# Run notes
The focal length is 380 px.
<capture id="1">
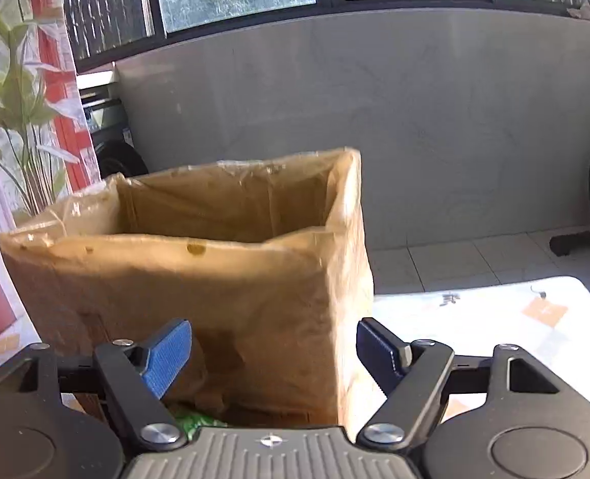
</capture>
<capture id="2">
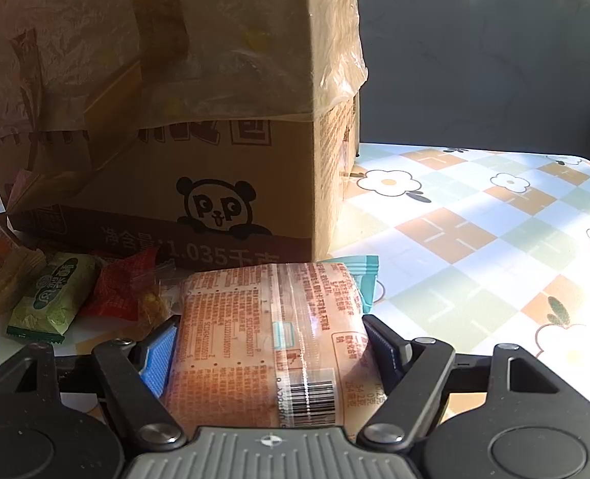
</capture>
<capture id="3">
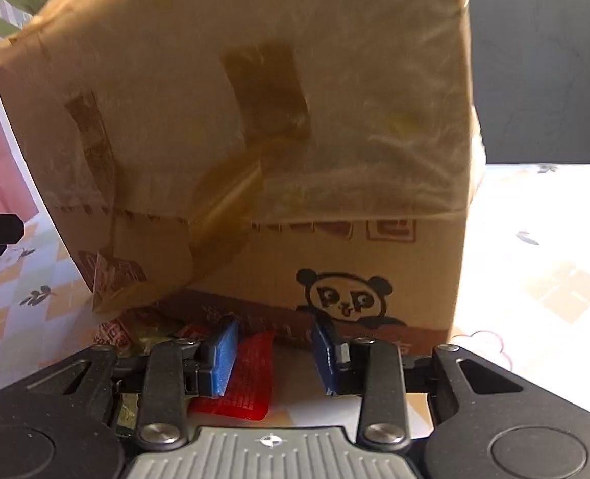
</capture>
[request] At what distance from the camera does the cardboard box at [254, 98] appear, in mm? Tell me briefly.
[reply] 134 mm.
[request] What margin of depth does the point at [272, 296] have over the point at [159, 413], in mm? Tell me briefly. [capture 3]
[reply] Close to 137 mm.
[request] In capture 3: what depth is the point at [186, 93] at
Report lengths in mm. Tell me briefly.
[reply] Around 142 mm.
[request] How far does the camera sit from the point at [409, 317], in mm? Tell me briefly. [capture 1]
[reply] I'd say 462 mm.
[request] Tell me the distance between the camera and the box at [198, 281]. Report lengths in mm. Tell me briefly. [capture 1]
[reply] About 202 mm.
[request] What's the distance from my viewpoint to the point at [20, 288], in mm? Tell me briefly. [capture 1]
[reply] About 277 mm from the camera.
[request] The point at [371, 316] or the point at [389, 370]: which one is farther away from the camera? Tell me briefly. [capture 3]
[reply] the point at [371, 316]
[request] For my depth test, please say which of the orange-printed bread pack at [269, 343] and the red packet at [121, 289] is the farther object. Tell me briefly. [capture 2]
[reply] Looks like the red packet.
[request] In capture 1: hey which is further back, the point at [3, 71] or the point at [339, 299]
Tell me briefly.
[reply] I'd go with the point at [3, 71].
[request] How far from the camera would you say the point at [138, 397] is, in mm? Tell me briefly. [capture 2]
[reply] It's about 67 mm away.
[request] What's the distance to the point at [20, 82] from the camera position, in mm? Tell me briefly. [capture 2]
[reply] Roughly 189 mm.
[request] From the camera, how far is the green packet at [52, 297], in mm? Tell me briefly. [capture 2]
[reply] It's about 189 mm away.
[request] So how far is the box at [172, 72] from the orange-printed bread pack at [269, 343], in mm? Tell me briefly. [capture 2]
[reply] They're about 129 mm apart.
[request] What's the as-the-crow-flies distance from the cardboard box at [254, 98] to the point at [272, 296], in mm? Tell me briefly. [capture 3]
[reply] Close to 105 mm.
